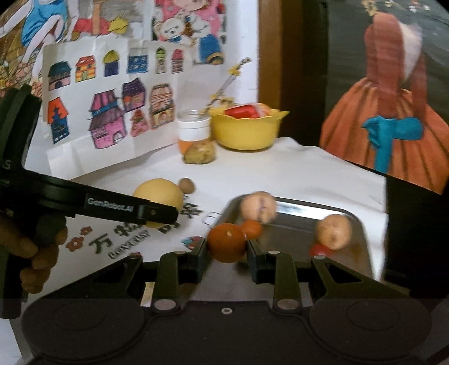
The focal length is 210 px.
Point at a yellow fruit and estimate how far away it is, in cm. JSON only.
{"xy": [158, 190], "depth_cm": 20.9}
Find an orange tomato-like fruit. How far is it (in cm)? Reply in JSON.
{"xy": [226, 240], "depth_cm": 13.3}
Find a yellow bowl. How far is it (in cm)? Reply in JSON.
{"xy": [242, 134], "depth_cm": 48.4}
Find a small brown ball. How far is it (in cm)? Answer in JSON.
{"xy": [334, 231], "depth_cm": 22.3}
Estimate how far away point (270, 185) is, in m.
0.388
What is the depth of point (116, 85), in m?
0.321
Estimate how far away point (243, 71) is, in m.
0.606
